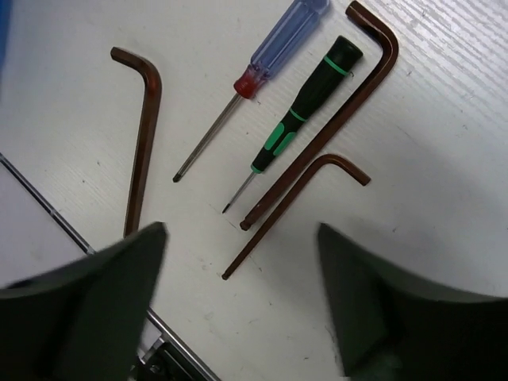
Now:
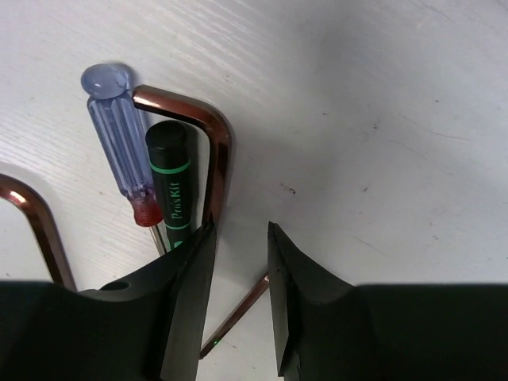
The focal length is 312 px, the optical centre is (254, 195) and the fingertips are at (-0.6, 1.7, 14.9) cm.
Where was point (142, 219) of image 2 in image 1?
[241, 86]
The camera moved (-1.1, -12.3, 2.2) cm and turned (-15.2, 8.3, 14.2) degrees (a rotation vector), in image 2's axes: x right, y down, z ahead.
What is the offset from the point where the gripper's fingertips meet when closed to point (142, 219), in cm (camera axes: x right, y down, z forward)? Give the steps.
In image 1: (241, 86)
Lens distortion: small
Corrected for the turn = (241, 86) rotated by (15.2, -8.3, -14.2) degrees = (148, -8)
Shift in y = -8 - 219 = -227 px
Pixels from centre = -8 - 195 = -203 px
Depth = (focal length · move down - pixels from centre · move ahead) / shift = (312 · (-12.3) - (-203) · 2.2) / (-227) = (-3837.6 - (-446.6)) / (-227) = -3391 / (-227) = 14.9 cm
Right of the camera = (x - centre x) · depth / focal length = (142 - 254) · 14.9 / 312 = -5.3 cm
Down from the camera = (y - centre y) · depth / focal length = (219 - 195) · 14.9 / 312 = 1.1 cm
Offset = (right, down, depth) - fingertips = (-5.3, 1.1, 14.9) - (-0.6, 1.7, 14.9) = (-4.7, -0.6, 0.0) cm
Would the fingertips close on that exact spot? maybe
